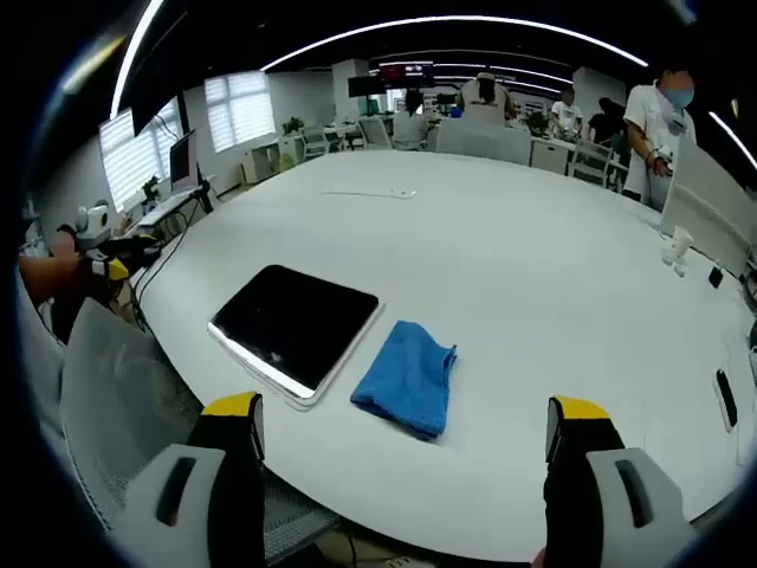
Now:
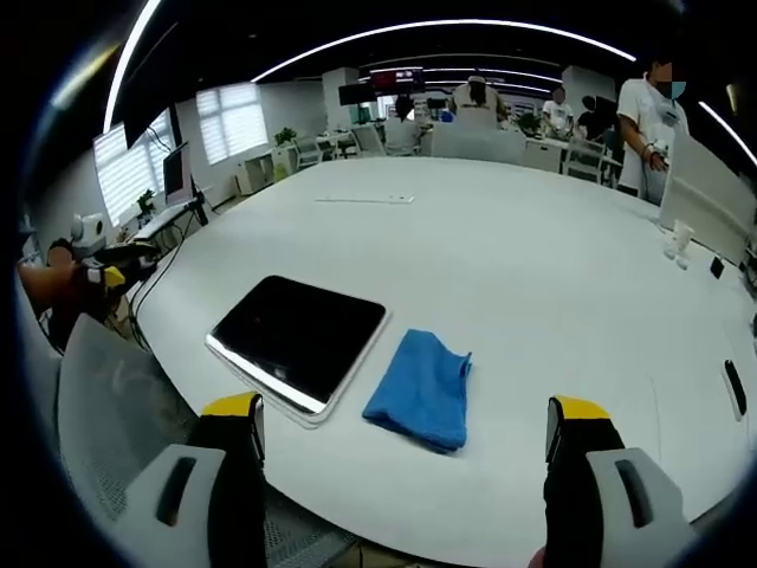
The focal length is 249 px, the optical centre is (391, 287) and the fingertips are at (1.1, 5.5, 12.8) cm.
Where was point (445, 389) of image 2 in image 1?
[429, 379]
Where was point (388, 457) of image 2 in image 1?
[373, 441]
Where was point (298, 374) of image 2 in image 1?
[292, 361]
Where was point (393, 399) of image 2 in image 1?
[380, 386]
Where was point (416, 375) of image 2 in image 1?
[403, 364]
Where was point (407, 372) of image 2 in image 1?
[394, 361]
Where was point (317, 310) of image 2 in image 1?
[314, 300]
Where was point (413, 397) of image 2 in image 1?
[399, 384]
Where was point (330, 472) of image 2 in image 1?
[317, 453]
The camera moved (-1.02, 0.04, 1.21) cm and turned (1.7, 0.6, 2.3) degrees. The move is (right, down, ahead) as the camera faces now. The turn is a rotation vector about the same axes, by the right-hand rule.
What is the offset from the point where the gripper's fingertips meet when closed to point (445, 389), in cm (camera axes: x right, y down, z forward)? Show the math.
In image 1: (429, 379)
Lens distortion: too large to triangulate
Depth by eye ~ 19.9 cm
Right of the camera ~ 4.6 cm
Down from the camera ~ 8.8 cm
Offset = (right, down, depth) - fingertips = (4.6, 8.8, 19.9) - (1.1, 5.5, 12.8) = (3.5, 3.3, 7.1) cm
Would the fingertips close on that exact spot? no
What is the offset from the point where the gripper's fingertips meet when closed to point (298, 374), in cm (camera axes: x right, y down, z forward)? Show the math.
In image 1: (292, 361)
Lens distortion: small
With the camera's turn undone = (292, 361) rotated by (-1.7, -0.6, -2.3) degrees = (291, 373)
Shift in x = 291 - 298 = -7 px, too small to triangulate
Depth by eye ~ 23.3 cm
Right of the camera ~ -9.6 cm
Down from the camera ~ 8.9 cm
Offset = (right, down, depth) - fingertips = (-9.6, 8.9, 23.3) - (1.1, 5.5, 12.8) = (-10.7, 3.4, 10.5) cm
Would the fingertips close on that exact spot? no
